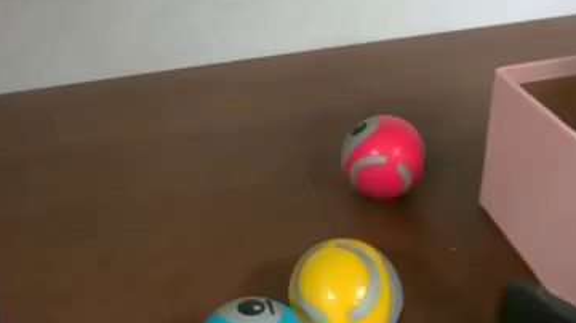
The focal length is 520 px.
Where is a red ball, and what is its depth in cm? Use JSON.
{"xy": [384, 149], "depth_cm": 34.9}
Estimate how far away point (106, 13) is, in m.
0.589
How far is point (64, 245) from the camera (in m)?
0.379
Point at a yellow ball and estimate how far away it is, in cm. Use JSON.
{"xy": [344, 280], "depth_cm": 25.0}
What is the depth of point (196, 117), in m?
0.518
